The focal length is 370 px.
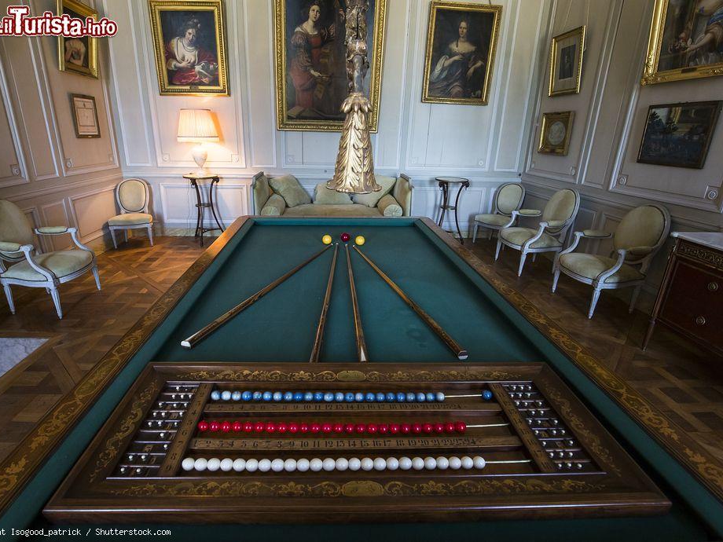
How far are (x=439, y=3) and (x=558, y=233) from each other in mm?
3095

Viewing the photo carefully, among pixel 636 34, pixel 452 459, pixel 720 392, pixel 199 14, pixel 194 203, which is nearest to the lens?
pixel 452 459

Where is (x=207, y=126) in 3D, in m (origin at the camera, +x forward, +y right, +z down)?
(4.48, -1.88, -1.76)

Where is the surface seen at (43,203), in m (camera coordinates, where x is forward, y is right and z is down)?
(3.61, -3.16, -0.67)

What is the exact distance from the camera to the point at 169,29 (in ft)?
14.5

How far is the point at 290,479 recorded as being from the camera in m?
0.73

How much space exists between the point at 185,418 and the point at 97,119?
4997 millimetres

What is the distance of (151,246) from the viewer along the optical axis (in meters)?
4.71

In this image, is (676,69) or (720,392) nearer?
(720,392)

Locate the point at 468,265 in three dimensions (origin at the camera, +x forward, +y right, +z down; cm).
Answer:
(187, 53, -3)

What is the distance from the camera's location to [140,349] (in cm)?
109

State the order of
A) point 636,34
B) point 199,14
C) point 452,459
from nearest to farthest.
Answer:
point 452,459 < point 636,34 < point 199,14

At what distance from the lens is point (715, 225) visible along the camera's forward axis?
2885 millimetres

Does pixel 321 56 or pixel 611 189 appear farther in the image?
pixel 321 56

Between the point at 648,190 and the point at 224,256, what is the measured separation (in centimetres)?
363

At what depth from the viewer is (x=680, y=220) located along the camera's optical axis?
3.13 meters

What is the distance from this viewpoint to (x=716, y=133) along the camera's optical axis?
2.86 m

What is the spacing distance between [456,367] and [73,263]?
3257mm

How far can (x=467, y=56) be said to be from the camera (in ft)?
15.8

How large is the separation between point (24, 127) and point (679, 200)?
5.76 meters

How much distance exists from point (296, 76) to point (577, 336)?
424 cm

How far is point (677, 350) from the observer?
9.21ft

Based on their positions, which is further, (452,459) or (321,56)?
(321,56)
